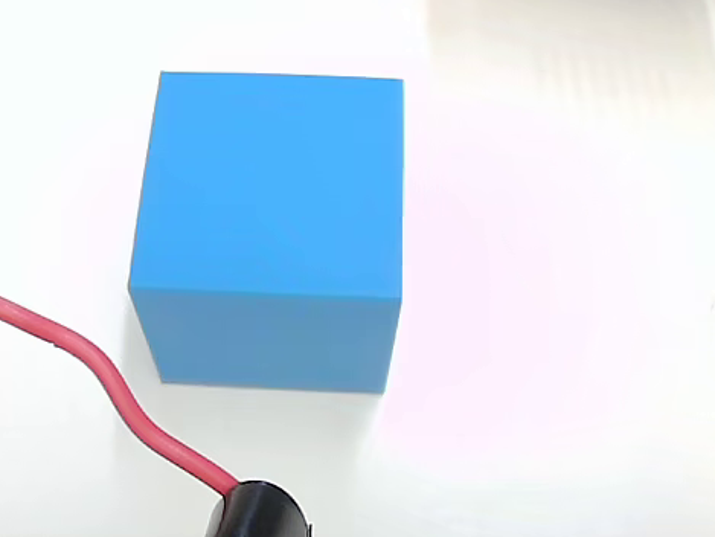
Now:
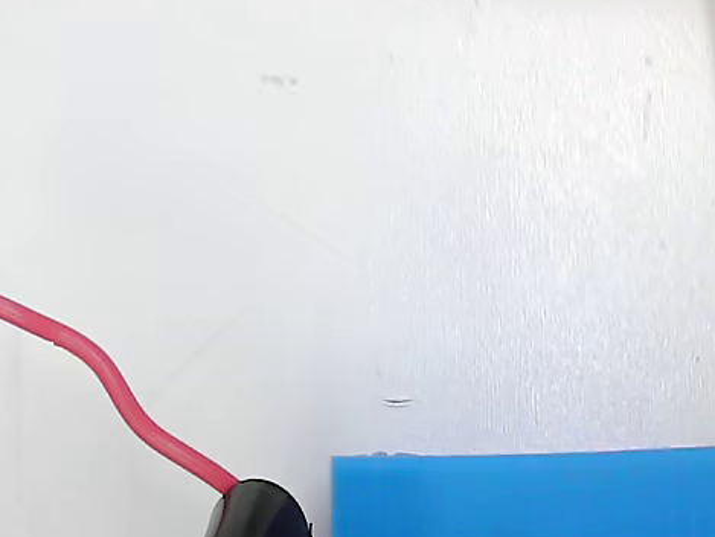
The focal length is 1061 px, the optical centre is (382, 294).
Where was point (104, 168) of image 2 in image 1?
[72, 68]
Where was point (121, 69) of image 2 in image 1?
[88, 23]
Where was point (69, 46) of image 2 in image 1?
[60, 11]
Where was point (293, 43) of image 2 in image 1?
[182, 15]
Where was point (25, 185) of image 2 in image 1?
[27, 74]
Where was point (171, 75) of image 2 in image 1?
[115, 27]
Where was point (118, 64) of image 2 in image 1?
[86, 21]
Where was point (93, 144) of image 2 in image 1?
[68, 57]
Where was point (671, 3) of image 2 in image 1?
[400, 1]
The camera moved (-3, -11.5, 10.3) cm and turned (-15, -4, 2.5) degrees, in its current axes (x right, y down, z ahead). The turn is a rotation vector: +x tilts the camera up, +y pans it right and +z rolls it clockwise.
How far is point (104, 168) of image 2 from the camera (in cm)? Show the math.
In image 1: (72, 68)
Lens distortion: too large to triangulate
Estimated depth ≈ 16.5 cm
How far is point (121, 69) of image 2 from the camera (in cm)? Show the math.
In image 1: (88, 23)
Lens distortion: too large to triangulate
Estimated depth ≈ 16.8 cm
